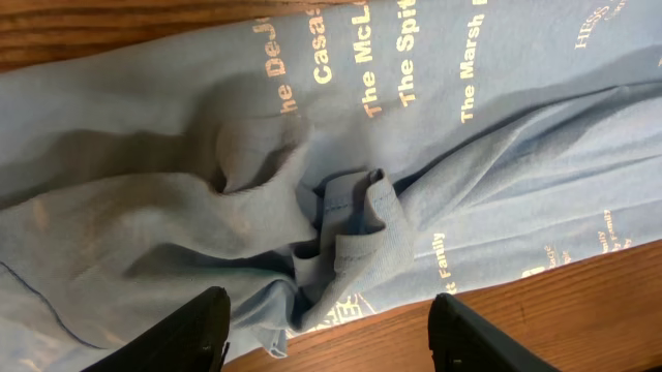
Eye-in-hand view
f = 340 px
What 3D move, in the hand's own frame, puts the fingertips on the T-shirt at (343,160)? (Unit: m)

Right by 0.007 m; up by 0.008 m; forward by 0.090 m

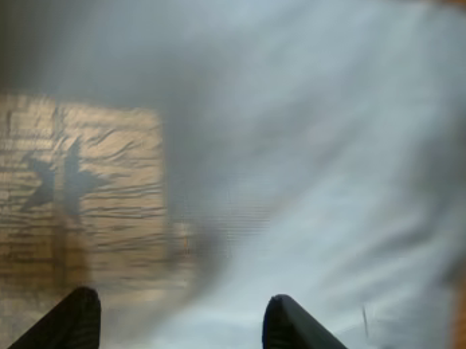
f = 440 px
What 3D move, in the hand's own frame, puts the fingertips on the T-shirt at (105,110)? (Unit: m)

Left by 0.027 m; up by 0.020 m; forward by 0.072 m

